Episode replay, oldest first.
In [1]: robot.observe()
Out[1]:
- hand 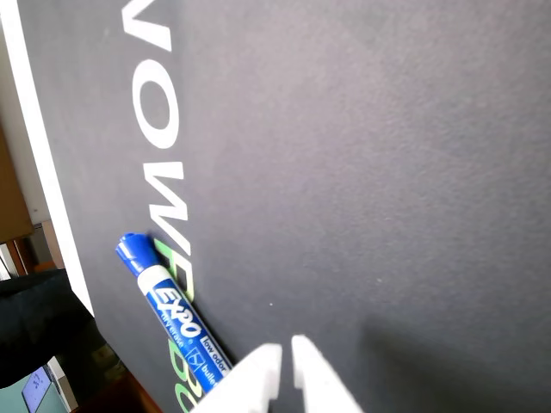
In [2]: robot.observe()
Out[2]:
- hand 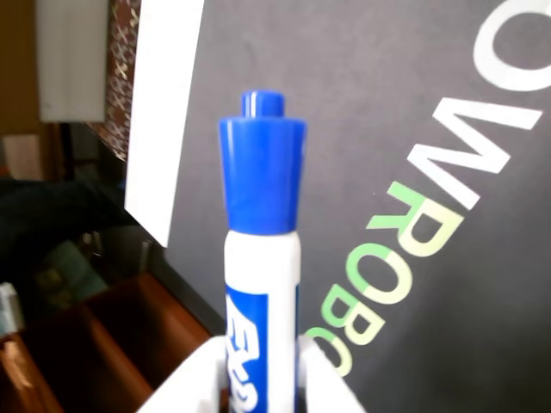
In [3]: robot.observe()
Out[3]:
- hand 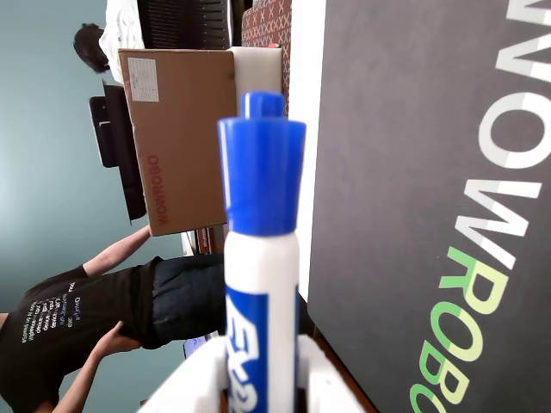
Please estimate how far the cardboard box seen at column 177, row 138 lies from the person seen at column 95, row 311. 53.4 cm
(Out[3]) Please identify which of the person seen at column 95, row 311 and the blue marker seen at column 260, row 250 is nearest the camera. the blue marker
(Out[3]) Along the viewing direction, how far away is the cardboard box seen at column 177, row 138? 58.8 cm
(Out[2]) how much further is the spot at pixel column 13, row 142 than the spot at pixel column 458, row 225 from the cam 120.2 cm
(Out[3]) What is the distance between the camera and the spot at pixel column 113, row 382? 211.9 cm
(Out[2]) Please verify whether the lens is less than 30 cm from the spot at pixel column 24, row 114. no
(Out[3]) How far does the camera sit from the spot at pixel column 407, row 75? 21.0 cm
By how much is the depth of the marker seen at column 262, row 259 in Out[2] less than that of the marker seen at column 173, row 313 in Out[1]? 8.8 cm
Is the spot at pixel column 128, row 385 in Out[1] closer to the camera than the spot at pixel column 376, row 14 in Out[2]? no
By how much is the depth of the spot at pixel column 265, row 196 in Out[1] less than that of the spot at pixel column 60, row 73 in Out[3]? 176.9 cm
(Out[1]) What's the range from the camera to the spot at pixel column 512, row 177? 6.1 cm
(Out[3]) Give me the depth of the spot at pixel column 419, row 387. 24.4 cm
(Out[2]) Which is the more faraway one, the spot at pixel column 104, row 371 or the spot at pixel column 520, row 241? the spot at pixel column 104, row 371
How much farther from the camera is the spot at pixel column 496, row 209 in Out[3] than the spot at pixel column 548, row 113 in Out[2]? 4.8 cm
